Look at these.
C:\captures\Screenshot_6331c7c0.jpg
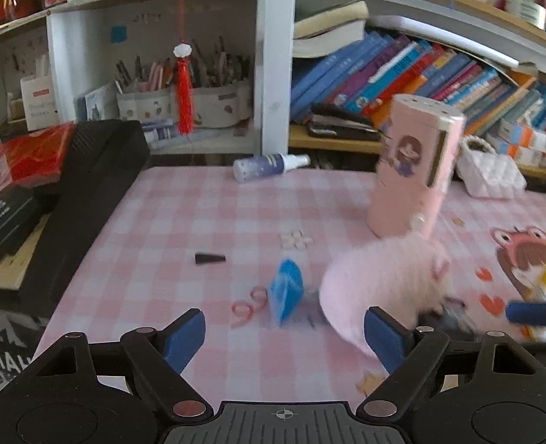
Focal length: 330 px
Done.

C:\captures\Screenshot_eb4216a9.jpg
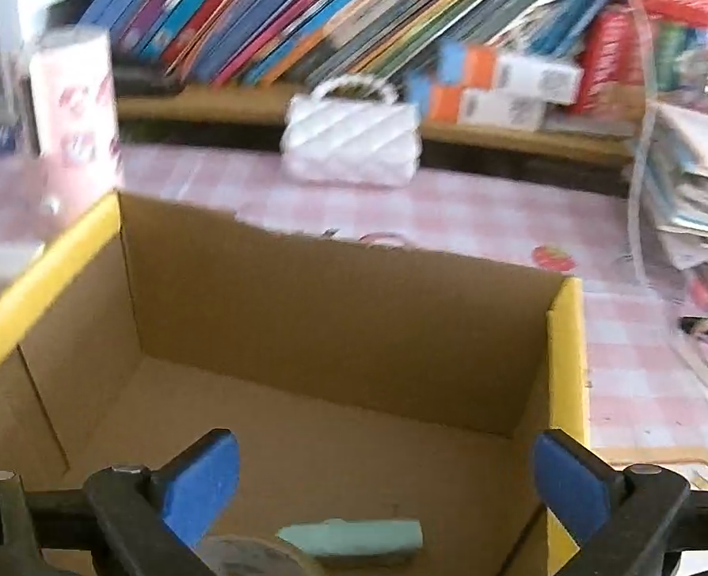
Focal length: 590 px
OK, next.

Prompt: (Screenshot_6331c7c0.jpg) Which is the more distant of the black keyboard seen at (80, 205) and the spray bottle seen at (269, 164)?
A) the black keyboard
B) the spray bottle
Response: B

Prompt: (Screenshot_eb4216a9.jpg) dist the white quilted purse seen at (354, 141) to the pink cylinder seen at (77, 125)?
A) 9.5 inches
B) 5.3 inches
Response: A

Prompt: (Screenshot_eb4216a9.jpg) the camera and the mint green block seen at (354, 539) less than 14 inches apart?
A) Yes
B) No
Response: A

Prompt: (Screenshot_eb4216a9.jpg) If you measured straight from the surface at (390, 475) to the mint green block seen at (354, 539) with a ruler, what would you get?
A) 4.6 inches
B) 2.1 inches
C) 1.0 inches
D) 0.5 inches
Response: B

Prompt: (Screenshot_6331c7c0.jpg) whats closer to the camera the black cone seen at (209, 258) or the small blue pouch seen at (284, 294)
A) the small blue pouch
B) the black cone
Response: A

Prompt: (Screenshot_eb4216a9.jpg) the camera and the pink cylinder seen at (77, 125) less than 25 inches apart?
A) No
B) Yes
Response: B

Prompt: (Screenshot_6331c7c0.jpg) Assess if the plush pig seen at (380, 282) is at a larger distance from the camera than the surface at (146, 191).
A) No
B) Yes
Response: A

